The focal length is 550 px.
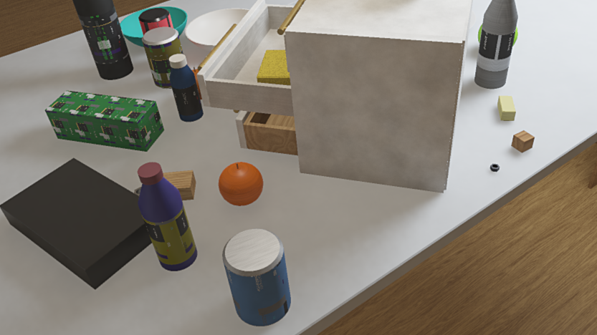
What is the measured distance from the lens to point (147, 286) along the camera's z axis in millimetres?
767

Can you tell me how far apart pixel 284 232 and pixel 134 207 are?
228mm

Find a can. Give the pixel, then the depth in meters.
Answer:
(257, 276), 0.635 meters

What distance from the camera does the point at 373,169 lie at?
2.858 ft

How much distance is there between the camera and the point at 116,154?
3.291 ft

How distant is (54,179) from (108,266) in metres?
0.215

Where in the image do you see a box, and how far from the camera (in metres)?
(81, 221), 0.814 metres

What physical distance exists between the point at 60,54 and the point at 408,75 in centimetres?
94.3

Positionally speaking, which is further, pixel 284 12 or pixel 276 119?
pixel 284 12

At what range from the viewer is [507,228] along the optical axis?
200.6cm

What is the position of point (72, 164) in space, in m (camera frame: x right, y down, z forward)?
(-0.378, -0.005, 0.920)

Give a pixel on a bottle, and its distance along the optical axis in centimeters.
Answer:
(165,219), 71.8 centimeters

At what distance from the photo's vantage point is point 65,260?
782 mm

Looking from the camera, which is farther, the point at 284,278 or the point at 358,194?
the point at 358,194

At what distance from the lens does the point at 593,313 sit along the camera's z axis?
67.52 inches

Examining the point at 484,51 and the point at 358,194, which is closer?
the point at 358,194

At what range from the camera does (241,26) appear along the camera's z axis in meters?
1.000

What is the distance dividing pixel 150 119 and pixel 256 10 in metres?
0.293

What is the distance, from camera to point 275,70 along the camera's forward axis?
0.912 metres

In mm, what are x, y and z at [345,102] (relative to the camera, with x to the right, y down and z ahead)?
(68, -95, 804)
